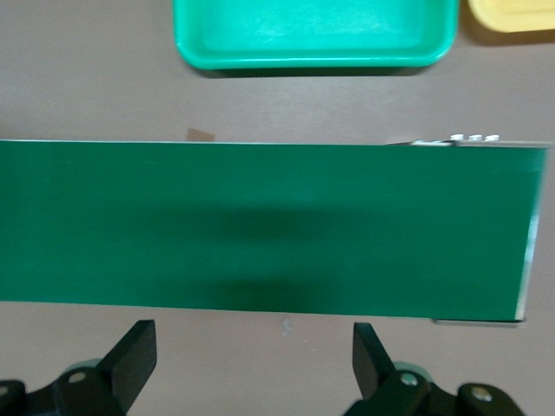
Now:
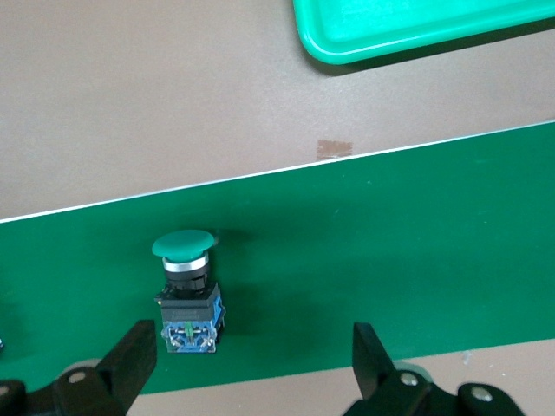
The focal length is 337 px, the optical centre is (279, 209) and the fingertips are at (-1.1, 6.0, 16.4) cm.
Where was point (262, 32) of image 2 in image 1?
[156, 31]
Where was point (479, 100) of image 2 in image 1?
[322, 118]
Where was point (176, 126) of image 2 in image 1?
[76, 92]
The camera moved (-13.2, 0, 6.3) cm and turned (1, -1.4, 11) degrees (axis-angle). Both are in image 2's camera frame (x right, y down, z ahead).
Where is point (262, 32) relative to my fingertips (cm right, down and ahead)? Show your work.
Match in image 1: (156, 31)
Lens distortion: small
With the camera's turn undone = (156, 31) rotated by (-1, 1.4, -11) degrees = (136, 65)
Parallax in x = 136 - 262 = -126 px
Pixels from centre = 136 - 279 = -143 px
Depth = (focal length · move right - pixels from centre · move ahead) / parallax = (337 · (-13.2) - (-143) · 6.3) / (-126) = (-4448.4 - (-900.9)) / (-126) = -3547.5 / (-126) = 28.2 cm
Right of the camera ≈ -1.5 cm
Down from the camera ≈ -15.0 cm
Offset = (right, down, depth) - fingertips = (-1.5, -15.0, 28.2) - (-1.1, 6.0, 16.4) = (-0.4, -21.0, 11.8) cm
If I closed now, would that point be between the fingertips? no
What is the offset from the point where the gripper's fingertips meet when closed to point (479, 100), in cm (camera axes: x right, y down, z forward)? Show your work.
Match in image 1: (322, 118)
Lens distortion: small
With the camera's turn undone = (322, 118) rotated by (-1, 1.4, -11) degrees = (313, 117)
Parallax in x = 313 - 479 = -166 px
Pixels from centre = 313 - 279 = 34 px
Depth = (focal length · move right - pixels from centre · move ahead) / parallax = (337 · (-13.2) - 34 · 6.3) / (-166) = (-4448.4 - 214.2) / (-166) = -4662.6 / (-166) = 28.1 cm
Right of the camera ≈ 16.9 cm
Down from the camera ≈ -9.2 cm
Offset = (right, down, depth) - fingertips = (16.9, -9.2, 28.1) - (-1.1, 6.0, 16.4) = (18.0, -15.2, 11.7) cm
If I closed now, would that point be between the fingertips? no
